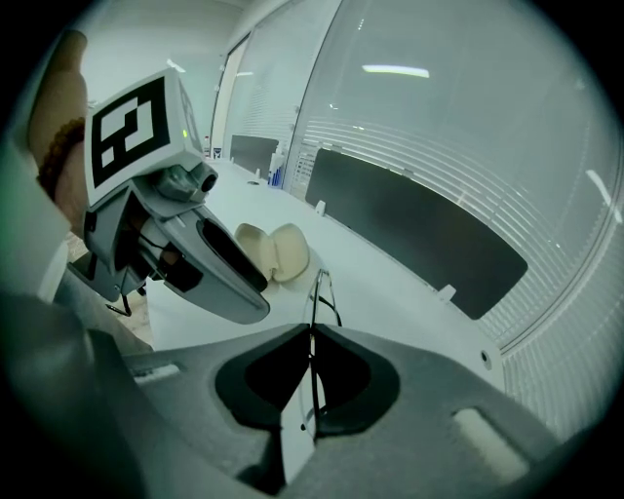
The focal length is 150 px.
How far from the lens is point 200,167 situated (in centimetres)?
9.3

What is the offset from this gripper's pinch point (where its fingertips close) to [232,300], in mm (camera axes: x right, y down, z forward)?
(-47, -18, -17)

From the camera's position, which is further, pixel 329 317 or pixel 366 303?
pixel 366 303

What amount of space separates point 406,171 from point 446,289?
15.22 inches

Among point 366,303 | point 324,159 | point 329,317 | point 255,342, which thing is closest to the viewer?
point 255,342

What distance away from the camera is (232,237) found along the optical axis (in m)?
0.143

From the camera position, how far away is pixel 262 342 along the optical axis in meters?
0.073

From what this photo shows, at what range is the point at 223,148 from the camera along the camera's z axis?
1242 millimetres

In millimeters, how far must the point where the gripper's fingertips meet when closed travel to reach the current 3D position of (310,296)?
170

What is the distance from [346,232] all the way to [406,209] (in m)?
0.221

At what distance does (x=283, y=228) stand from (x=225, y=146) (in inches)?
62.47

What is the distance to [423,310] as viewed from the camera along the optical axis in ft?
1.017

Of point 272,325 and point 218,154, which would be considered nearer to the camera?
point 272,325

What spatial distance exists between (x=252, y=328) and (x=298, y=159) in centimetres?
74.8

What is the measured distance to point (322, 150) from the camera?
531 mm

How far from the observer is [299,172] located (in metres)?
0.691

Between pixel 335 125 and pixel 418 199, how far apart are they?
44.2 centimetres

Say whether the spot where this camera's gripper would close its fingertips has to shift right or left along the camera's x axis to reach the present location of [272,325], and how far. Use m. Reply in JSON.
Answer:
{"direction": "left", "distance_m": 0.055}

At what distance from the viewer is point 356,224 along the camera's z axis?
0.522 metres

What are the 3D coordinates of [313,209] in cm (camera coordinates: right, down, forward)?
(0.4, -18.0, 65.1)

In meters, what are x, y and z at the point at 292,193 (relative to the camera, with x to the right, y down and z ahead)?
(-0.110, -0.297, 0.756)

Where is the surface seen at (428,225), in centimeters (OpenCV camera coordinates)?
(33.3, -6.7, 35.8)

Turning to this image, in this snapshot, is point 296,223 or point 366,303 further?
point 296,223

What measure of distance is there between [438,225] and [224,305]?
0.494m

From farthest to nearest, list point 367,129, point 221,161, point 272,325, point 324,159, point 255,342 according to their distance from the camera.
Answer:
point 221,161
point 324,159
point 367,129
point 272,325
point 255,342

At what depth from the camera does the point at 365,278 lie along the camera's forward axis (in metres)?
0.358

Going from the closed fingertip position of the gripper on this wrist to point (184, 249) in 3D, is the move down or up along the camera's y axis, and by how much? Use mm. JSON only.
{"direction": "up", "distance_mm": 53}
